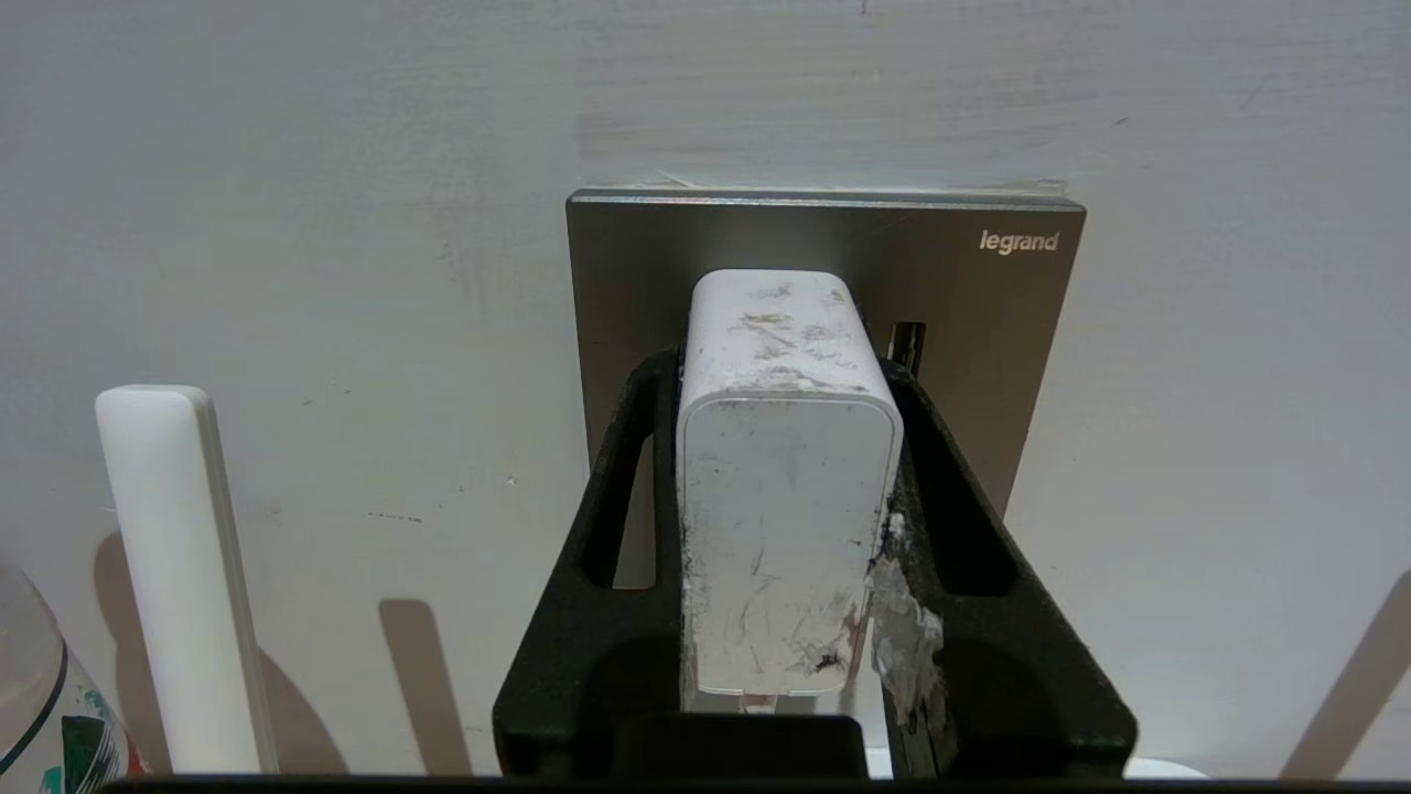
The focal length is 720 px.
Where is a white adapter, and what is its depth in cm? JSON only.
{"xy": [789, 475], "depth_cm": 10.1}
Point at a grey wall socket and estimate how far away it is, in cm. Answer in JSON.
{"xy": [992, 309], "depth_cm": 12.3}
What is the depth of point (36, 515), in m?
0.17
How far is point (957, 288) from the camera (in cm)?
12.1
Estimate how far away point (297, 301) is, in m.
0.14
